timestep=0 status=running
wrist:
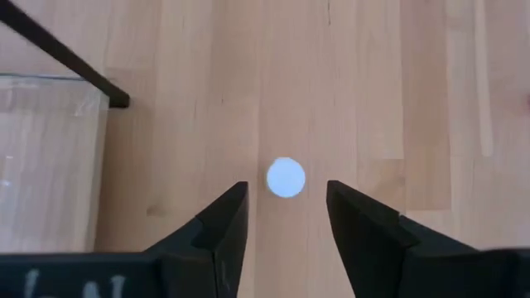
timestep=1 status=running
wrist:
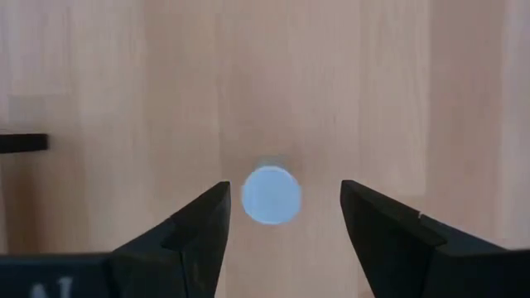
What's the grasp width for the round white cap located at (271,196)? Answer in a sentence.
Width-wise, the round white cap located at (271,196) comes in at 2.6 cm.
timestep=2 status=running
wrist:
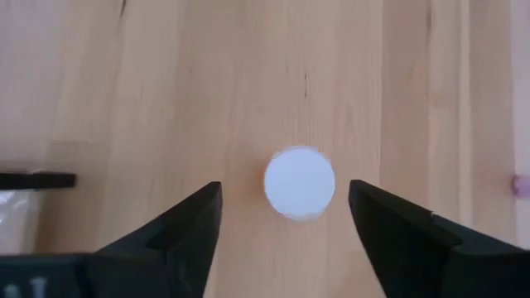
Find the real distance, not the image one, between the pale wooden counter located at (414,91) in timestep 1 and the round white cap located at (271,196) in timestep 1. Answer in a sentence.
As the crow flies, the pale wooden counter located at (414,91) in timestep 1 to the round white cap located at (271,196) in timestep 1 is 12.6 cm.
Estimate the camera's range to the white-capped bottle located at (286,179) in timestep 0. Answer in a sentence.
The depth at the white-capped bottle located at (286,179) in timestep 0 is 18.3 cm.
